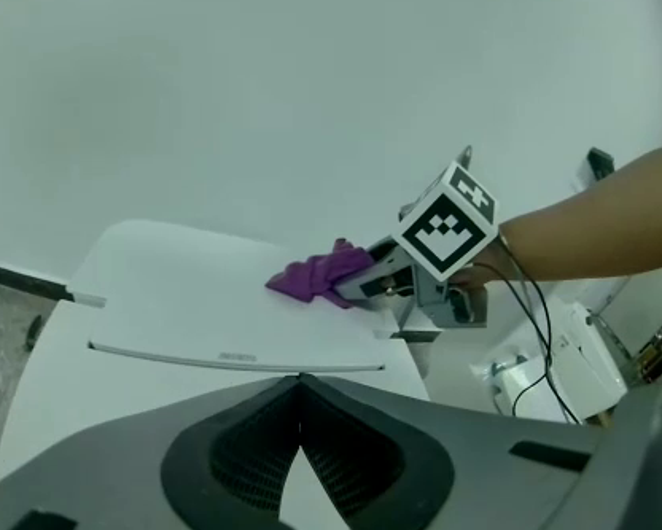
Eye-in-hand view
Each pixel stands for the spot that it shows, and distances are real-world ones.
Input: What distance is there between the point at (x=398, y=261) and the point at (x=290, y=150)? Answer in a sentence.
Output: The straight-line distance between the point at (x=398, y=261) and the point at (x=290, y=150) is 34.8 cm.
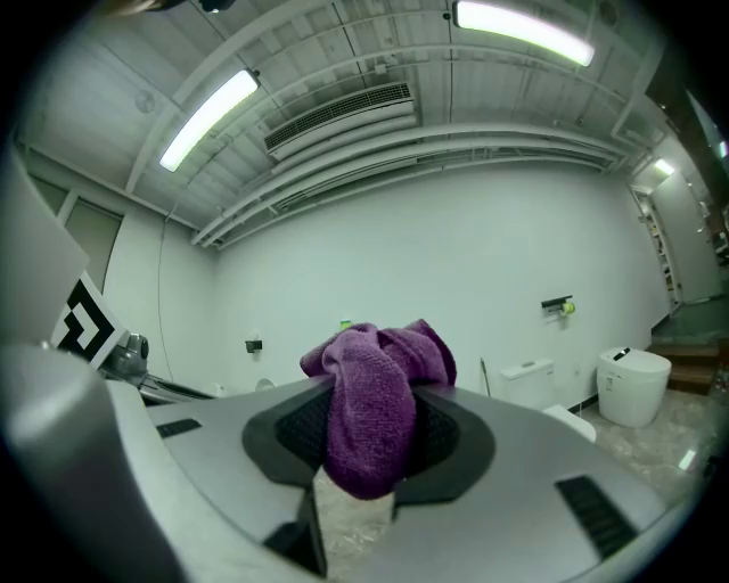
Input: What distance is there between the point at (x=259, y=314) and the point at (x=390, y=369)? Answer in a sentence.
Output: The straight-line distance between the point at (x=259, y=314) and the point at (x=390, y=369) is 216.4 cm.
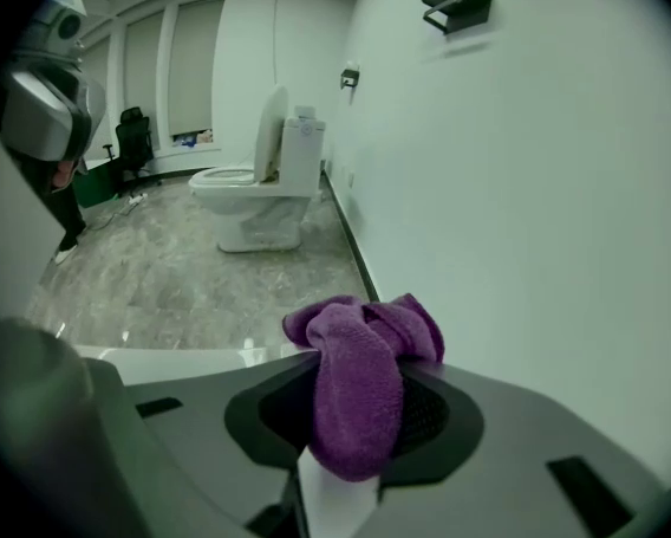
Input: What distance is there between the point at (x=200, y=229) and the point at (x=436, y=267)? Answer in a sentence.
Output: The straight-line distance between the point at (x=200, y=229) and the point at (x=436, y=267) is 145.1 cm.
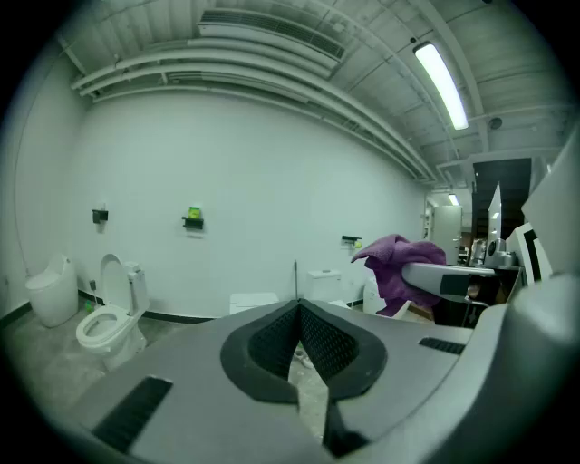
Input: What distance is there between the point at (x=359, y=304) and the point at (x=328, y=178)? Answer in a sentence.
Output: The straight-line distance between the point at (x=359, y=304) and the point at (x=328, y=178) is 202.9 cm.
